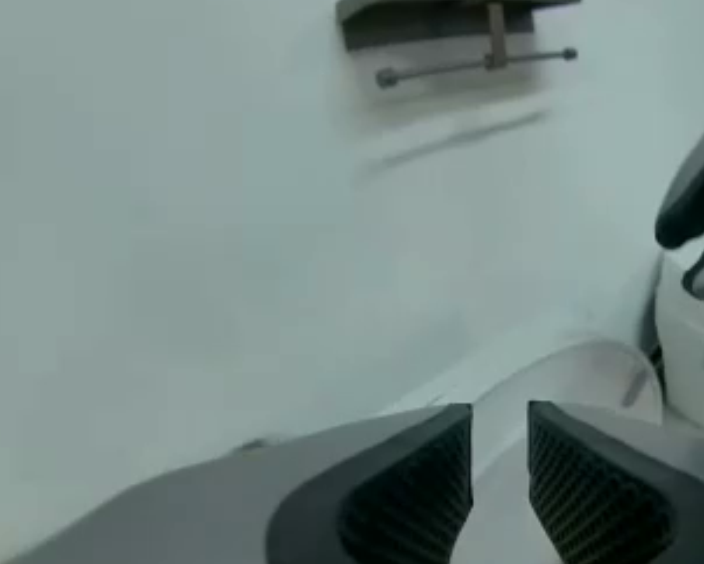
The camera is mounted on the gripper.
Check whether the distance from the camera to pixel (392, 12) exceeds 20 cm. yep
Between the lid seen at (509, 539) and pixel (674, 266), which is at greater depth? pixel (674, 266)
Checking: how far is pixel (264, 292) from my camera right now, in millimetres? 426 mm
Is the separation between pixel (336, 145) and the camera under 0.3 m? nope
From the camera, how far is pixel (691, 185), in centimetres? 11.4 cm
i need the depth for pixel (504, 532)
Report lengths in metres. 0.290 m
